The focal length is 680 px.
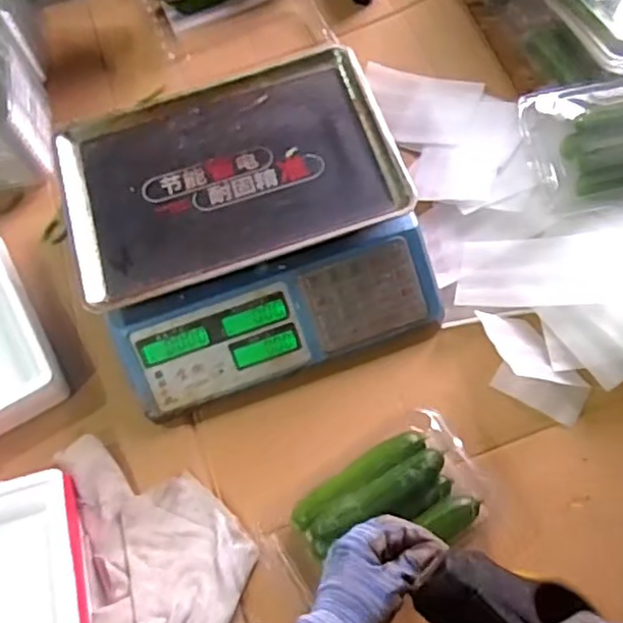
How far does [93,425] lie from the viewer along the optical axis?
73.9 centimetres

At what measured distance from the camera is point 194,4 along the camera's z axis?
100.0 cm

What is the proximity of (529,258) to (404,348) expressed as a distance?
0.536 feet

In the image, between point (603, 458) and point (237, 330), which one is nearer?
point (603, 458)

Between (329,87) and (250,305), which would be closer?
(250,305)

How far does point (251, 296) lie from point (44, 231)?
0.34 metres

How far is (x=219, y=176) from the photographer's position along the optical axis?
741 mm

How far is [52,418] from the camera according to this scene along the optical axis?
0.74 m

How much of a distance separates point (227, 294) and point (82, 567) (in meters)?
0.29

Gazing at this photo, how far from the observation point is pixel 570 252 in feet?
2.27

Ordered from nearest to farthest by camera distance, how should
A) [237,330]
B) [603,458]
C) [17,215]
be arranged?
[603,458] < [237,330] < [17,215]

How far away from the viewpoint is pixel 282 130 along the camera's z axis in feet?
2.46

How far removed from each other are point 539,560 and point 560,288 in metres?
0.28

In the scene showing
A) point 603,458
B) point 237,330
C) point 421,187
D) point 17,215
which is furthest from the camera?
point 17,215

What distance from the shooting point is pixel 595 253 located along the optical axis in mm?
681

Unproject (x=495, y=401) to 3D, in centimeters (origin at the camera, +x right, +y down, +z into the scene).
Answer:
(18.7, 9.2, 66.7)

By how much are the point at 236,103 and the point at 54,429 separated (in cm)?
40.2

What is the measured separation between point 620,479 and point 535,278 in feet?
0.73

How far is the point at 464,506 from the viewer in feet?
1.91

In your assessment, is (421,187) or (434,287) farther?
(421,187)

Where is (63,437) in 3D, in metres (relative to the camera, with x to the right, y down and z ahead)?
(-0.259, 0.136, 0.736)

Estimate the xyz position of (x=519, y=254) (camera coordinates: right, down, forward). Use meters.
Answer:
(0.223, -0.060, 0.711)

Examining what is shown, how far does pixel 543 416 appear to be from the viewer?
2.141 ft
